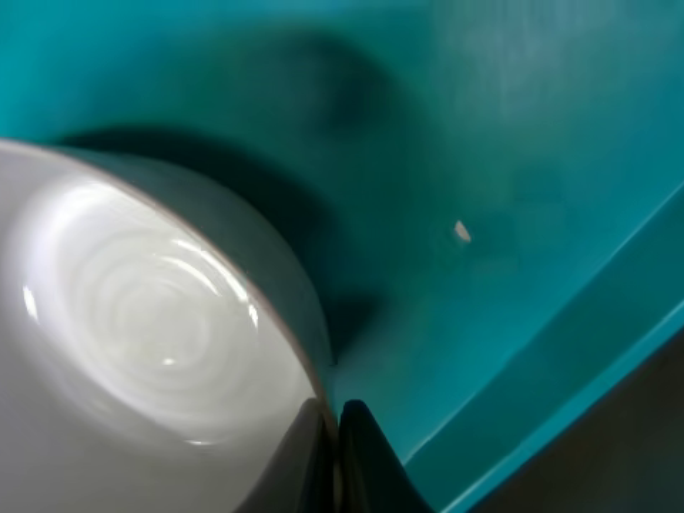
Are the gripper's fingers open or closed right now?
Nearly closed, on the rim
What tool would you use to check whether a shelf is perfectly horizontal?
A spirit level
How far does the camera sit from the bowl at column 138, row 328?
13.1cm
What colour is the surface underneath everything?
It is teal, a blue-green colour.
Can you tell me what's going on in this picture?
A gripper's dark fingers are at the rim of a shiny white bowl on a teal surface with a raised edge, with a small pale fleck lying nearby.
